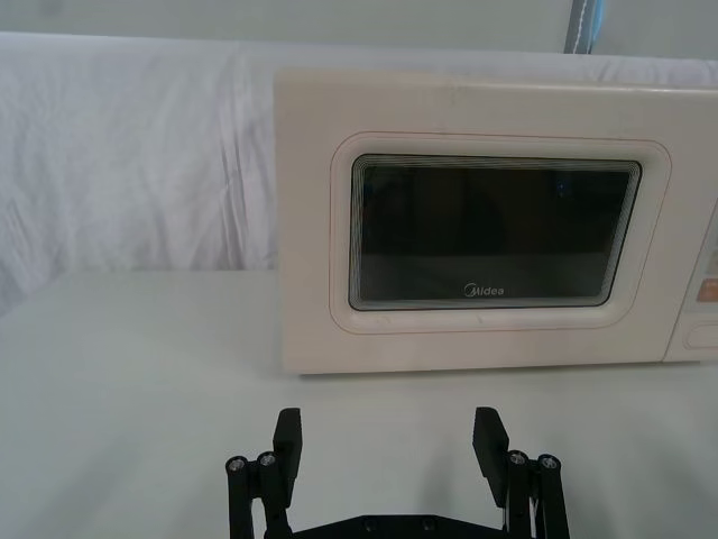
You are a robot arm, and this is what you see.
Input: The spot at pixel 410,244 from the spot at pixel 125,491, distance, in inches? Roughly is fine.
Output: ~11 in
Input: Depth ordering question: the spot at pixel 125,491 in front of the spot at pixel 53,421 relative to the camera? (yes/no)
Output: Yes
Input: I need to know: is the spot at pixel 43,268 over 20 in from the camera? (yes/no)
Output: Yes
Input: How far does the spot at pixel 162,139 lie from the point of view of this shot, in inches? Roughly is fine.
Output: ~25 in
